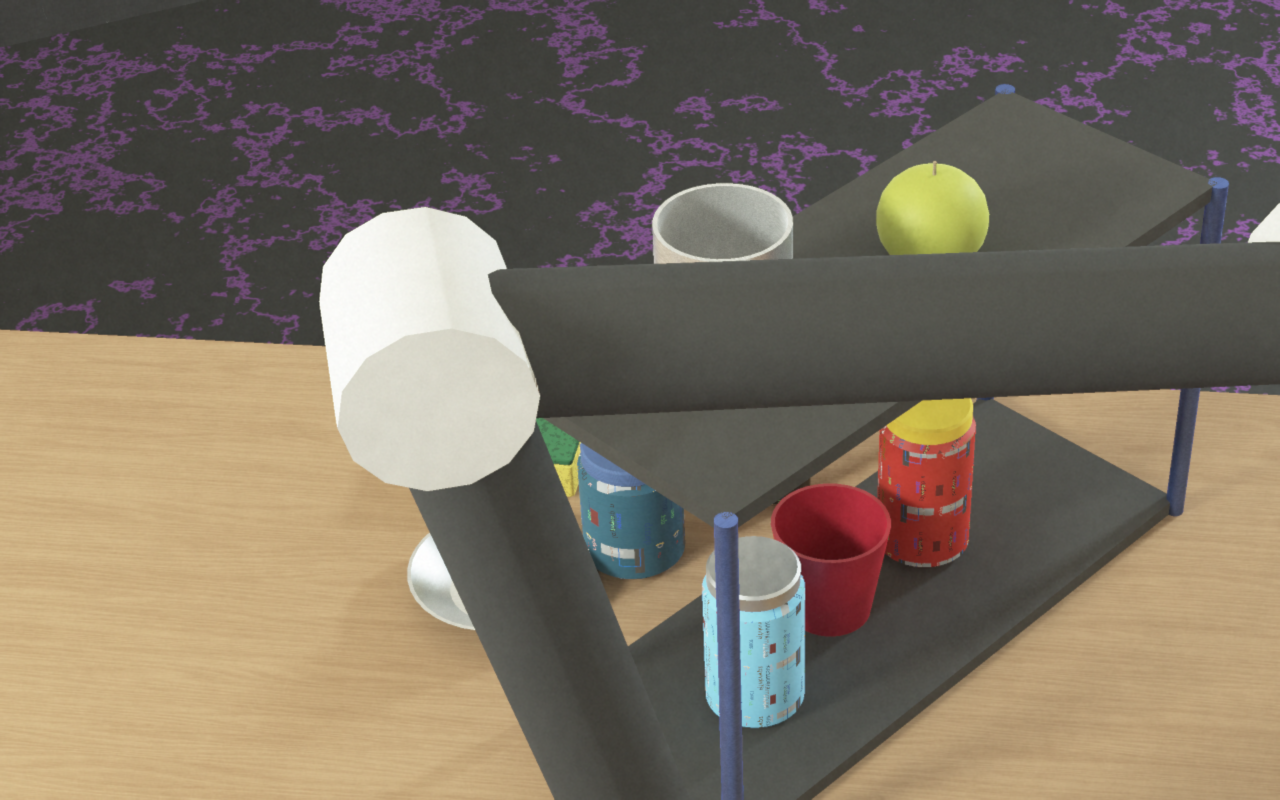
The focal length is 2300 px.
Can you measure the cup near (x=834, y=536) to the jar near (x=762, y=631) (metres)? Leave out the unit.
0.18
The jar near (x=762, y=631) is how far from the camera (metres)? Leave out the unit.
1.61
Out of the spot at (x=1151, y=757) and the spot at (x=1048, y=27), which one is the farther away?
spot at (x=1048, y=27)
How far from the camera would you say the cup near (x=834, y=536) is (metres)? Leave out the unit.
1.77
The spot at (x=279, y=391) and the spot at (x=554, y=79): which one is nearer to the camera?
spot at (x=279, y=391)
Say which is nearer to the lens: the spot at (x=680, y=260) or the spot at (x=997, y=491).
spot at (x=680, y=260)
